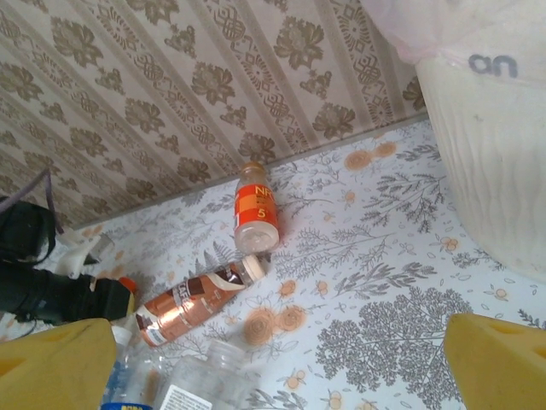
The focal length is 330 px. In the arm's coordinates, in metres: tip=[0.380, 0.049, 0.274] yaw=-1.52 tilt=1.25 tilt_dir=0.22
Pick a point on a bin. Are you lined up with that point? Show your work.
Bin: pixel (486, 145)
Going straight down, the gripper lands: below the picture
Error right in the picture ≈ 0.101 m
Error up in the picture ≈ 0.123 m
Picture right, in the arm's axes = (cos(yaw), sin(yaw)) = (cos(-1.52), sin(-1.52)) = (0.051, -0.999)
Picture up, in the arm's axes = (-sin(yaw), cos(yaw)) = (0.999, 0.051)
Move = error right × picture right + error up × picture up = 0.101 × (0.051, -0.999) + 0.123 × (0.999, 0.051) = (0.128, -0.095) m
New position = tip + move = (0.380, 0.049) + (0.128, -0.095) = (0.508, -0.046) m
Distance to move = √(0.128² + (-0.095)²) = 0.159 m
Lined up (within 0.02 m)? 0.159 ≥ 0.02, so no
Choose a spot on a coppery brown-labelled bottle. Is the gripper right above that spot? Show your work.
Coppery brown-labelled bottle: pixel (189, 305)
Going straight down, the gripper lands: below the picture
Error right in the picture ≈ -0.218 m
Error up in the picture ≈ 0.153 m
Picture right, in the arm's axes = (cos(yaw), sin(yaw)) = (cos(-1.52), sin(-1.52)) = (0.051, -0.999)
Picture up, in the arm's axes = (-sin(yaw), cos(yaw)) = (0.999, 0.051)
Move = error right × picture right + error up × picture up = -0.218 × (0.051, -0.999) + 0.153 × (0.999, 0.051) = (0.142, 0.226) m
New position = tip + move = (0.380, 0.049) + (0.142, 0.226) = (0.522, 0.275) m
Distance to move = √(0.142² + 0.226²) = 0.267 m
Lined up (within 0.02 m)? 0.267 ≥ 0.02, so no
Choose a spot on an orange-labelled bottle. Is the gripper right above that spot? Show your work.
Orange-labelled bottle: pixel (255, 207)
Going straight down, the gripper lands: below the picture
Error right in the picture ≈ -0.124 m
Error up in the picture ≈ 0.263 m
Picture right, in the arm's axes = (cos(yaw), sin(yaw)) = (cos(-1.52), sin(-1.52)) = (0.051, -0.999)
Picture up, in the arm's axes = (-sin(yaw), cos(yaw)) = (0.999, 0.051)
Move = error right × picture right + error up × picture up = -0.124 × (0.051, -0.999) + 0.263 × (0.999, 0.051) = (0.256, 0.137) m
New position = tip + move = (0.380, 0.049) + (0.256, 0.137) = (0.636, 0.186) m
Distance to move = √(0.256² + 0.137²) = 0.290 m
Lined up (within 0.02 m)? 0.290 ≥ 0.02, so no
